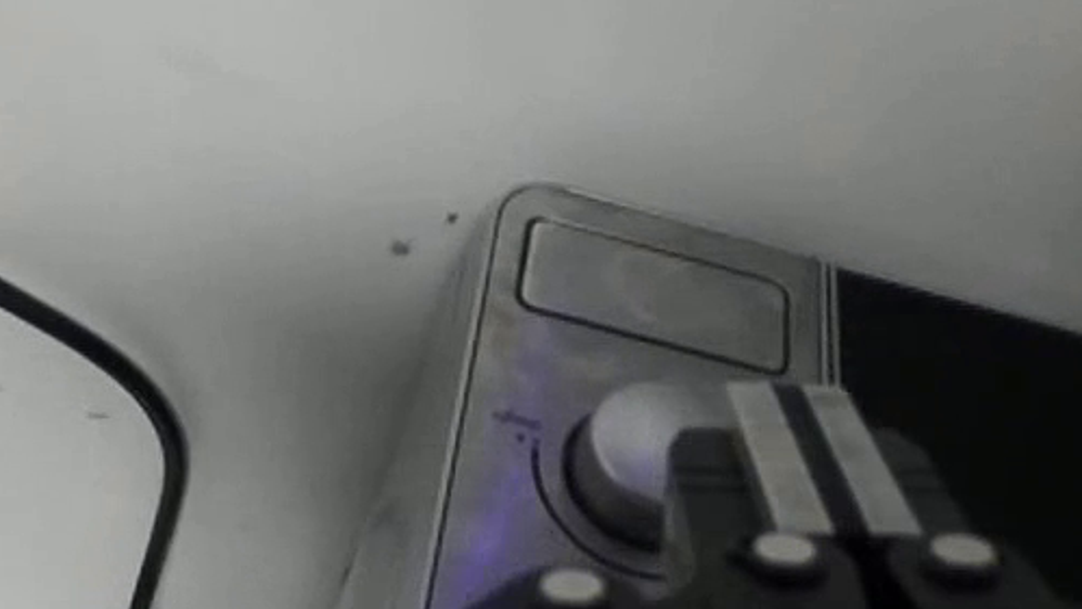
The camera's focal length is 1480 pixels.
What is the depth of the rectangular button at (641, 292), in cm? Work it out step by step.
Physical size ≈ 5.7 cm
Edges: (523, 260), (781, 330)
Size in pixels = √((781 - 523)² + (330 - 260)²) = 267 px
Distance from the camera = focal length · physical size / size in pixels = 1480 · 5.7 / 267 = 31.6 cm
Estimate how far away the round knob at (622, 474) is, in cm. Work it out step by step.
Physical size ≈ 3.2 cm
Edges: (595, 527), (669, 385)
Size in pixels = √((669 - 595)² + (527 - 385)²) = 160 px
Distance from the camera = focal length · physical size / size in pixels = 1480 · 3.2 / 160 = 29.6 cm
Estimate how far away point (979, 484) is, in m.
0.305
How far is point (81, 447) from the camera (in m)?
0.457
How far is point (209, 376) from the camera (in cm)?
42.2
